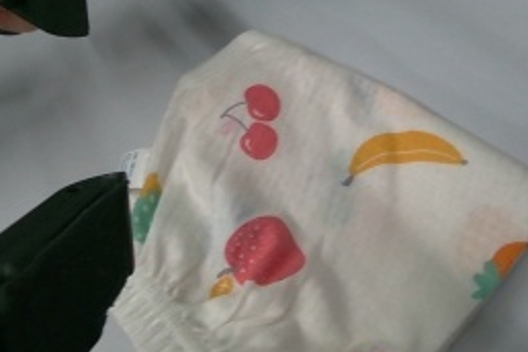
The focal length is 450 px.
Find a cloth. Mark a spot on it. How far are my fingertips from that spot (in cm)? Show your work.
Where the fingertips would meet: at (331, 189), depth ≈ 11.2 cm
Cloth: at (324, 217), depth ≈ 17.7 cm
Ahead = object depth − fingertip depth = 17.7 − 11.2 = 6.5 cm
Right of the fingertips ≈ 0.3 cm
Down from the fingertips ≈ 1.6 cm
Total distance = √(ahead² + right² + down²) = √(6.5² + 0.3² + 1.6²) = 6.7 cm
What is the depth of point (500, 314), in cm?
14.4
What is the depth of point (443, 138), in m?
0.162
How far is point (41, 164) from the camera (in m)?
0.271
